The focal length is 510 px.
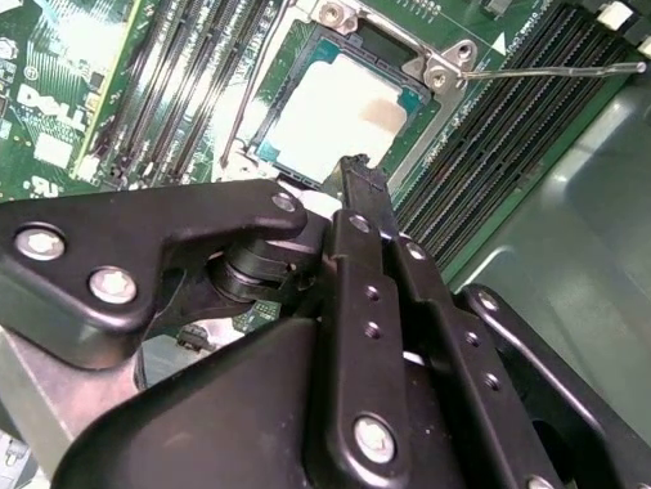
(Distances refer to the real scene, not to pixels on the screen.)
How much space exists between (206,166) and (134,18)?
2.80 inches

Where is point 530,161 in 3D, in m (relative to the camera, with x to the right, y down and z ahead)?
(0.085, -0.035, 0.212)

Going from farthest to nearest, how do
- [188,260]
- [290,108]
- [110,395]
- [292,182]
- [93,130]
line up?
[292,182]
[290,108]
[93,130]
[188,260]
[110,395]

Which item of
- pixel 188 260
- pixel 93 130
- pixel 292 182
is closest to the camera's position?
pixel 188 260

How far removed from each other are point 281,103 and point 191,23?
0.138 feet

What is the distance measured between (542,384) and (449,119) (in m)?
0.124

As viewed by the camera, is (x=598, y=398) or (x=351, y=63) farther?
(x=351, y=63)

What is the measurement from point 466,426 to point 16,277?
67 mm

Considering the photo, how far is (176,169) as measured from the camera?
0.676ft

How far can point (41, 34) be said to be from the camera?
177mm

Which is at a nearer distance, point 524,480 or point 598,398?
point 524,480

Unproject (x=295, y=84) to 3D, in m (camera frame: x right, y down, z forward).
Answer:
(-0.011, -0.059, 0.185)

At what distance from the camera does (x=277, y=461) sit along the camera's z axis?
0.205 feet

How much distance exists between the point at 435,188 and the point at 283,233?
125mm

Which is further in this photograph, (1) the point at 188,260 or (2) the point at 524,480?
(1) the point at 188,260

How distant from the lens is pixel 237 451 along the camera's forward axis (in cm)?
6.1

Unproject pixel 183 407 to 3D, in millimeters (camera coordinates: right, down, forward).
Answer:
(-17, 20, 62)

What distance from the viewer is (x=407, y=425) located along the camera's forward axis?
0.226 ft

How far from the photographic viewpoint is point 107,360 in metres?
0.069

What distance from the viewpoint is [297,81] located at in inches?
7.23

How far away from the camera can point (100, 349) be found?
67 mm

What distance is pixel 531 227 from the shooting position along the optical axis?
0.715ft

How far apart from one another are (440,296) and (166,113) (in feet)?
0.437
